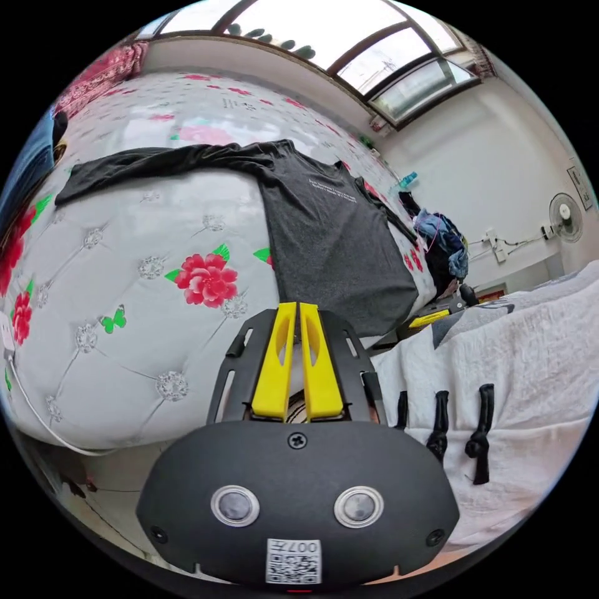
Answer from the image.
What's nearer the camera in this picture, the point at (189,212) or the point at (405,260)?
The point at (189,212).
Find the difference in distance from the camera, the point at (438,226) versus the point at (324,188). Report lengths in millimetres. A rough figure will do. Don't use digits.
Five hundred eighty-four millimetres.
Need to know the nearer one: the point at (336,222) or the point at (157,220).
The point at (157,220).
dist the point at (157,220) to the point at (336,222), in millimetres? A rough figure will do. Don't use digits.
Four hundred twenty-five millimetres.
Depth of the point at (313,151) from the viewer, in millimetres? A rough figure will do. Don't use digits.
Five hundred ninety-nine millimetres.
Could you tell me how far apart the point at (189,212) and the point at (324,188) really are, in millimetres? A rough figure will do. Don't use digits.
Four hundred twenty-four millimetres.
